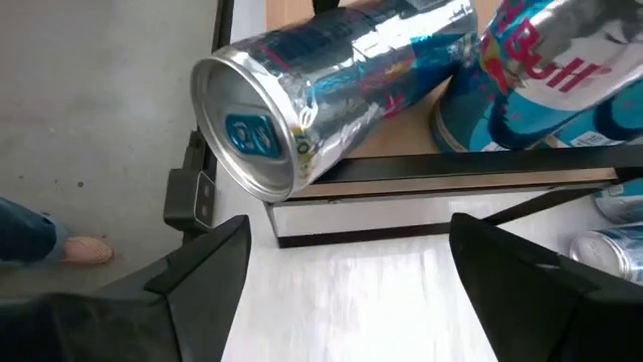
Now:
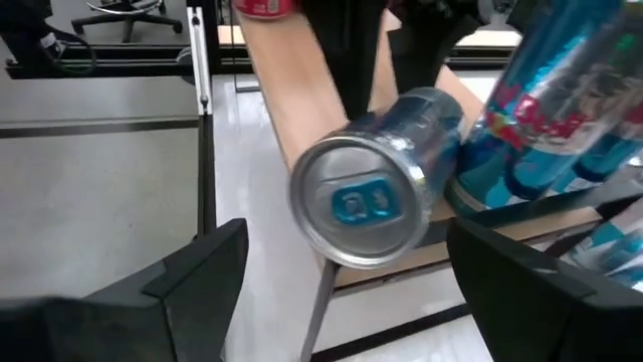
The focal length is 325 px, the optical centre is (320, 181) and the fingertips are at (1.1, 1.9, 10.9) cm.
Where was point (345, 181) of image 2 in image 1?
[235, 107]
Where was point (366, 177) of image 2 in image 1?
[251, 110]
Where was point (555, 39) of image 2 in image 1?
out of view
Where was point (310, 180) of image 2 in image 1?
[213, 94]
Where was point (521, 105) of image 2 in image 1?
[520, 34]
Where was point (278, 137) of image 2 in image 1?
[267, 15]
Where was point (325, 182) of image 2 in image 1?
[223, 101]
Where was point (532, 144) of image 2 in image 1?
[519, 88]
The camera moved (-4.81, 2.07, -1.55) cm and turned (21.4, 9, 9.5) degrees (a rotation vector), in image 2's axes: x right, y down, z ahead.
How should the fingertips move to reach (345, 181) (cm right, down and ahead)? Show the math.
In image 1: (235, 107)
Lens distortion: small
Corrected for the turn = (235, 107) rotated by (-21.4, -9, -9.5) degrees = (177, 249)
Shift in x = 177 − 345 = -168 px
Pixels from centre = 177 − 320 = -143 px
Depth = (focal length × move right − pixels from centre × move ahead) ÷ shift = (325 × (-4.81) − (-143) × (-1.55)) ÷ (-168) = (-1563.25 − 221.65) ÷ (-168) = -1784.9 ÷ (-168) = 10.6 cm
Right of the camera = (x − centre x) × depth ÷ focal length = (345 − 320) × 10.6 ÷ 325 = 0.8 cm
Down from the camera = (y − centre y) × depth ÷ focal length = (181 − 181) × 10.6 ÷ 325 = 0.0 cm
From the fingertips = (right, down, depth) − fingertips = (0.8, 0.0, 10.6) − (1.1, 1.9, 10.9) = (-0.3, -1.9, -0.3) cm
Between the fingers? no
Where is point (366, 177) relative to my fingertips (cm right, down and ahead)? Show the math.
In image 1: (251, 110)
Lens distortion: small
Corrected for the turn = (251, 110) rotated by (-21.4, -9, -9.5) degrees = (194, 250)
Shift in x = 194 − 366 = -172 px
Pixels from centre = 194 − 320 = -126 px
Depth = (focal length × move right − pixels from centre × move ahead) ÷ shift = (325 × (-4.81) − (-126) × (-1.55)) ÷ (-172) = (-1563.25 − 195.3) ÷ (-172) = -1758.55 ÷ (-172) = 10.2 cm
Right of the camera = (x − centre x) × depth ÷ focal length = (366 − 320) × 10.2 ÷ 325 = 1.4 cm
Down from the camera = (y − centre y) × depth ÷ focal length = (177 − 181) × 10.2 ÷ 325 = -0.1 cm
From the fingertips = (right, down, depth) − fingertips = (1.4, -0.1, 10.2) − (1.1, 1.9, 10.9) = (0.3, -2.0, -0.7) cm
Between the fingers? no
